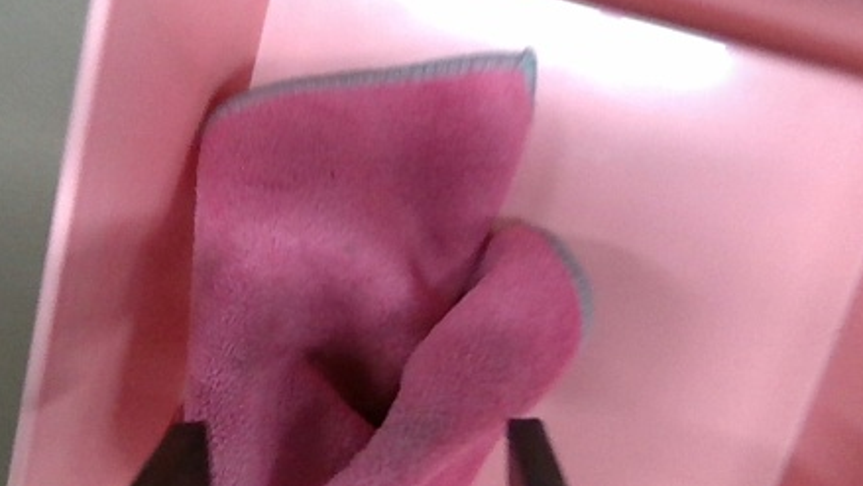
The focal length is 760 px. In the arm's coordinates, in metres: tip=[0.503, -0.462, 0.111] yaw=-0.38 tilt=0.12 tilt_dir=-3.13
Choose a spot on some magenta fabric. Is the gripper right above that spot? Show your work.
Magenta fabric: at (380, 321)
Going straight down, the gripper lands at: (400, 317)
Offset right in the image ≈ -0.007 m
Offset up in the image ≈ -0.001 m
Image right, in the arm's axes = (cos(yaw), sin(yaw)) = (cos(-0.38), sin(-0.38)) = (0.929, -0.371)
Image up, in the arm's axes = (-sin(yaw), cos(yaw)) = (0.371, 0.929)
Move = offset right · image right + offset up · image up = -0.007 · (0.929, -0.371) + (-0.001) · (0.371, 0.929) = (-0.007, 0.002) m
Target = tip + move = (0.503, -0.462) + (-0.007, 0.002) = (0.496, -0.460) m
Distance to move = √((-0.007)² + 0.002²) = 0.007 m
Lined up (within 0.02 m)? 0.007 < 0.02, so yes
